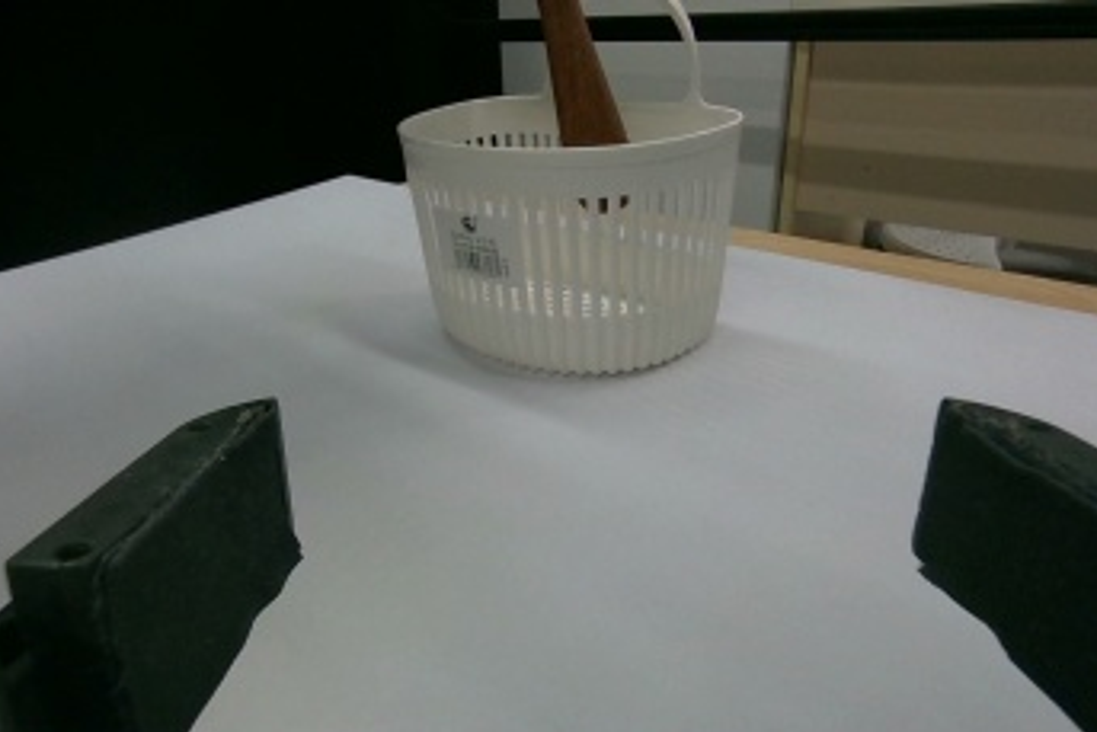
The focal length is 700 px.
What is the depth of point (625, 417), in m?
0.281
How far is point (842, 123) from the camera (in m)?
1.337
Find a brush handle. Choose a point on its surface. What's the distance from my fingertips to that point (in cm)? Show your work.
Where the fingertips would meet: pixel (593, 423), depth: about 11.2 cm
Brush handle: pixel (583, 103), depth: about 31.7 cm
Forward = object depth - fingertip depth = 31.7 - 11.2 = 20.5 cm
Right of the fingertips: about 1.2 cm
Down from the fingertips: about -13.4 cm
Distance = sqrt(forward^2 + right^2 + down^2) = sqrt(20.5^2 + 1.2^2 + (-13.4)^2) = 24.5 cm
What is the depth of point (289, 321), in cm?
38.8
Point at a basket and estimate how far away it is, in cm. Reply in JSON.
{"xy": [577, 231], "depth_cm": 27.4}
